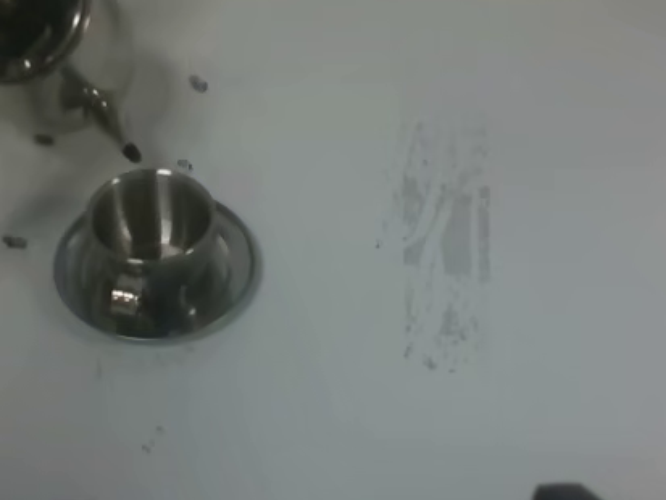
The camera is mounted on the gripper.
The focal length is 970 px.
**Estimate the camera's range to the round saucer at pixel x=224, y=284.
(A) 21.1 cm
(B) 95.7 cm
(C) 203.7 cm
(D) 44.9 cm**
(D) 44.9 cm

**Tell me the distance from the camera to the teapot at pixel x=26, y=28.
(A) 67.8 cm
(B) 21.5 cm
(C) 12.1 cm
(D) 38.2 cm**
(D) 38.2 cm

**Give me the range from the camera to the cup at pixel x=152, y=216.
(A) 252.3 cm
(B) 142.2 cm
(C) 80.2 cm
(D) 45.2 cm**
(D) 45.2 cm

